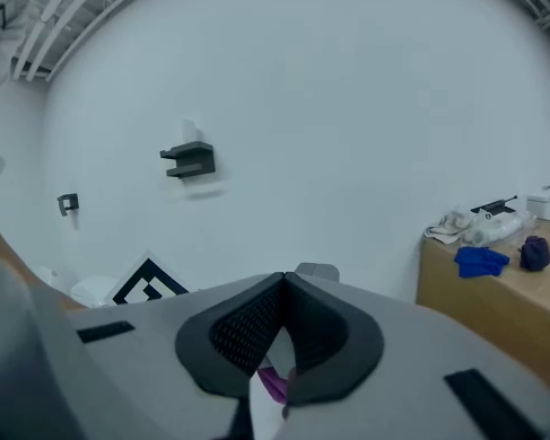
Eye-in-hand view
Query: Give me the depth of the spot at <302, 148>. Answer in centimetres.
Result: 50 centimetres
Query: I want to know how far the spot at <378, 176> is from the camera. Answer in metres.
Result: 0.49 metres
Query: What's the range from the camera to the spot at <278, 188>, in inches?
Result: 22 inches
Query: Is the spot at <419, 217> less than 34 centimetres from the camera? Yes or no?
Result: no
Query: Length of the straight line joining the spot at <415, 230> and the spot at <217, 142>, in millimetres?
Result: 775 millimetres
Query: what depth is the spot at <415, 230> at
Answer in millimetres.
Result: 508 millimetres
